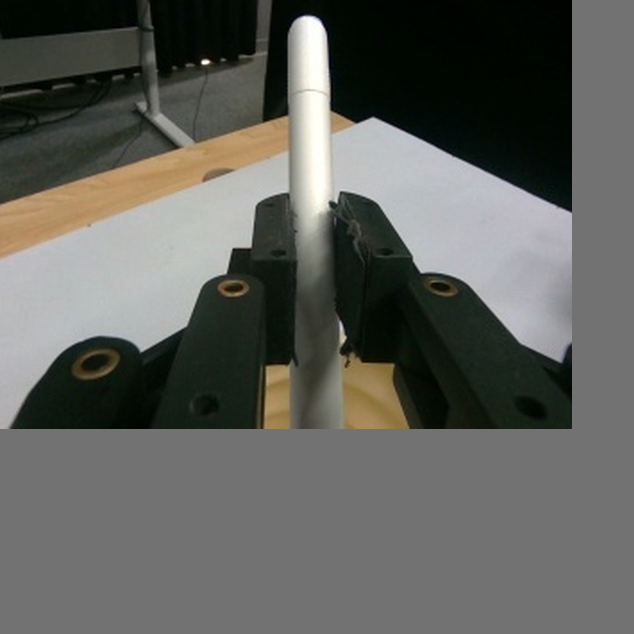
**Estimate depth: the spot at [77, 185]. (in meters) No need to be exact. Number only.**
0.39

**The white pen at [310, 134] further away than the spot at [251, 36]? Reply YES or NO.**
NO

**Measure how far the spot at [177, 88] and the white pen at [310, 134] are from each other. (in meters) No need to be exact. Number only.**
2.19

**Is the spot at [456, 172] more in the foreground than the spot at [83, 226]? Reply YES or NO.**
NO

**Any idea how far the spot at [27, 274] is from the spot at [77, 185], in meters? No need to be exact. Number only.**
0.14

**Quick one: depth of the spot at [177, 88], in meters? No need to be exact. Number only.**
2.09

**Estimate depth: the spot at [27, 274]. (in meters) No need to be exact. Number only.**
0.27

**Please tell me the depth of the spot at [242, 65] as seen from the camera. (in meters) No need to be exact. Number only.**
2.48

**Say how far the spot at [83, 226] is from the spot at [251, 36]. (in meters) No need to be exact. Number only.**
2.42

